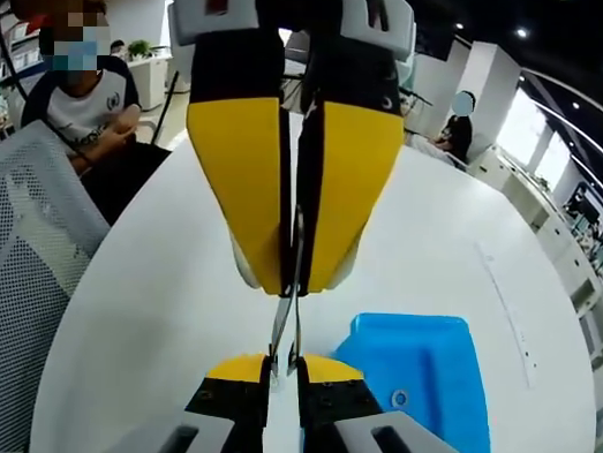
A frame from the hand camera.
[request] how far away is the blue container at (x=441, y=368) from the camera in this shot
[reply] 17.5 cm
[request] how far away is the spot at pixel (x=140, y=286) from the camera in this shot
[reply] 18.1 cm
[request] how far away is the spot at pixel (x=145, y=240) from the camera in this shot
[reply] 22.0 cm
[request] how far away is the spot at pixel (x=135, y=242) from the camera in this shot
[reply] 21.4 cm
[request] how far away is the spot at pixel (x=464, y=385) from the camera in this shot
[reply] 14.1 cm
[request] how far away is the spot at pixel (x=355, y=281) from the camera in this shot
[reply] 25.0 cm
